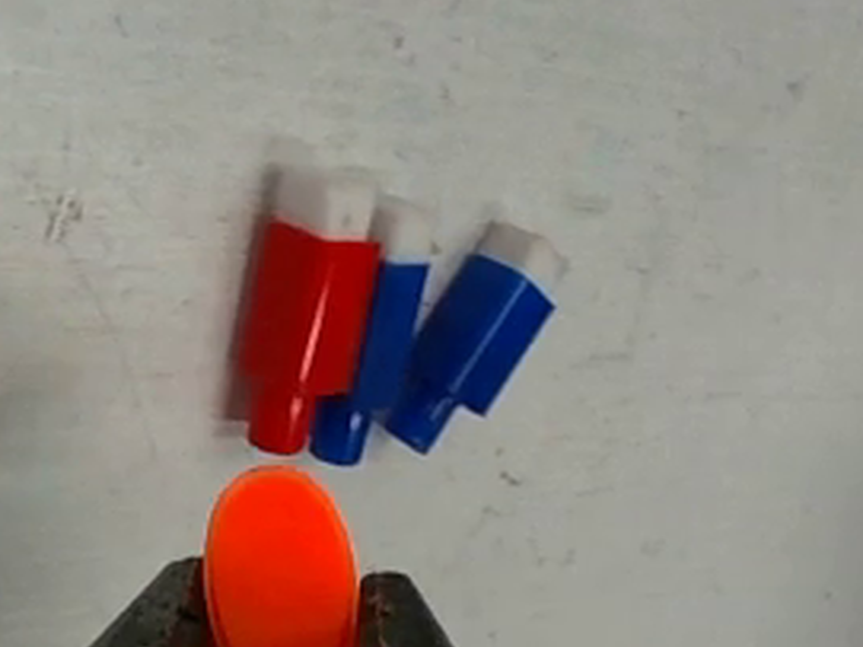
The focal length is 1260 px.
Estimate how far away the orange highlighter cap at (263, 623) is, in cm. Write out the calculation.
True size: about 1.5 cm
Opposite edges: (211, 623), (358, 623)
Apparent size = 358 - 211 = 147 px
Depth = focal length * true size / apparent size = 1260 * 1.5 / 147 = 12.9 cm
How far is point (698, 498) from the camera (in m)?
0.289
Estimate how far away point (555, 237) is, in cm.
22.1
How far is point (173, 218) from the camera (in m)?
0.171
